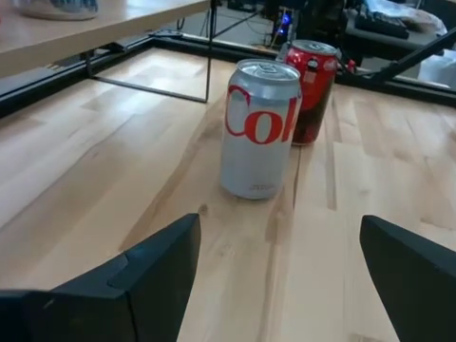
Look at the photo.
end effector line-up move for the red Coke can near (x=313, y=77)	2.3 inches right / 1.5 inches up
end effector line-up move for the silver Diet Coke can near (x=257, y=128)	0.3 inches left / 0.1 inches up
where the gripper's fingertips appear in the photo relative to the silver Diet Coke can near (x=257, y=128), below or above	below
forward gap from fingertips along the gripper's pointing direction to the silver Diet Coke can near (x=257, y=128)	6.3 inches
